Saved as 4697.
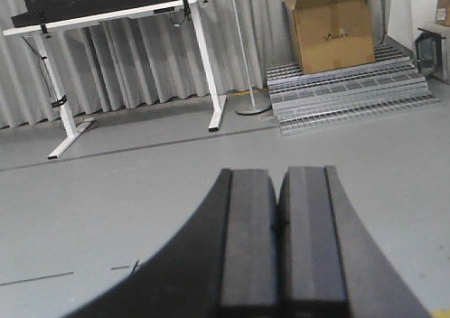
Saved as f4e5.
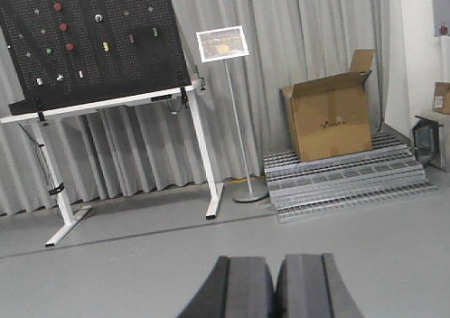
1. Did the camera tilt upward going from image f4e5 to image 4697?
No.
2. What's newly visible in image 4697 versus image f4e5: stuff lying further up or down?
Down.
